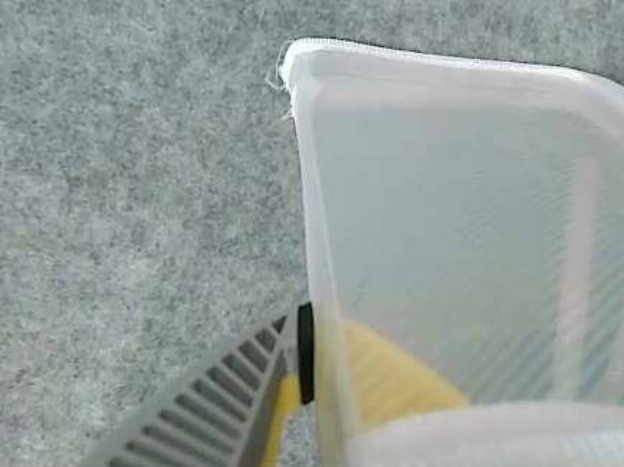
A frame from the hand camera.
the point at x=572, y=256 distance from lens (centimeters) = 19.1
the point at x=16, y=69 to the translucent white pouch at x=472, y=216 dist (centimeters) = 17.9
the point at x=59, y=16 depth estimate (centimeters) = 25.1
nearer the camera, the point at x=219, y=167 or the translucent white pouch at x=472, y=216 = translucent white pouch at x=472, y=216
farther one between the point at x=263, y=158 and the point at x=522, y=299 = point at x=263, y=158
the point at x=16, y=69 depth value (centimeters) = 25.2
